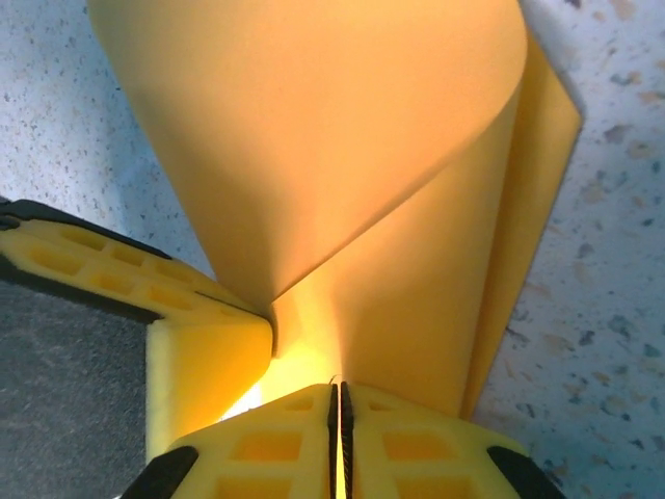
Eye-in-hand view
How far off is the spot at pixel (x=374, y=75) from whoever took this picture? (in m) Its depth is about 0.076 m.
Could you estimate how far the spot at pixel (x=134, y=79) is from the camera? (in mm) Approximately 128 mm.
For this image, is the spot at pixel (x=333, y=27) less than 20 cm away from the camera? yes
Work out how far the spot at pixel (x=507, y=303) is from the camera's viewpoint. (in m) I'd say 0.069 m.
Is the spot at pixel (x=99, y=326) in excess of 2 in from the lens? yes
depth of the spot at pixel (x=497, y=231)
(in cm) That's 6.8 cm.
